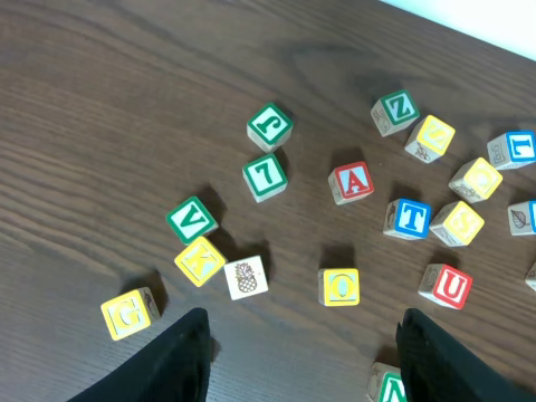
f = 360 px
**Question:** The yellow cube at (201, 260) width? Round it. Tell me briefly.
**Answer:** The yellow cube at (201, 260): about 3 cm.

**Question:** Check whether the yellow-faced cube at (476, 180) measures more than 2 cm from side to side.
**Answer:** yes

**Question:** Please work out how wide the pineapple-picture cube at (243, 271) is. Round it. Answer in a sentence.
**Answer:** I'd say 3 cm.

